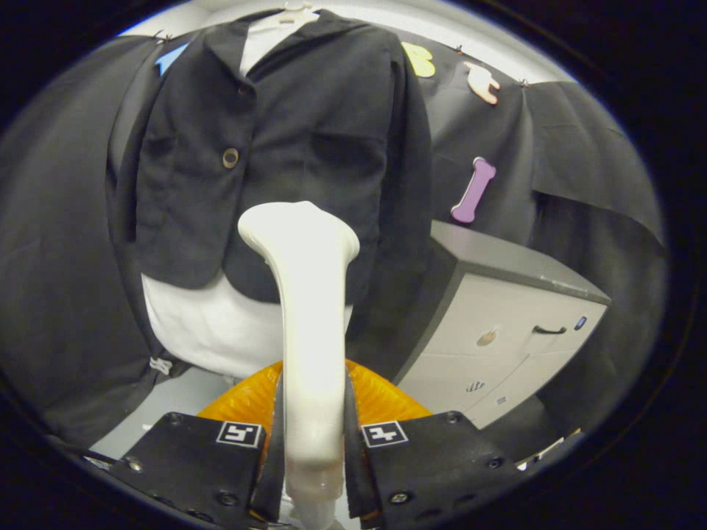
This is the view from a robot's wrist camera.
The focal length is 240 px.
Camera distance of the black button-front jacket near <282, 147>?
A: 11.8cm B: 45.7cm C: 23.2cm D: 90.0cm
C
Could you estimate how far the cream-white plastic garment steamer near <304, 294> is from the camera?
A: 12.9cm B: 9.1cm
A
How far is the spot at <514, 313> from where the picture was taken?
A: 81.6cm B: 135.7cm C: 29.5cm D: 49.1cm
C
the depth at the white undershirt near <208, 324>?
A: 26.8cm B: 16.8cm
A
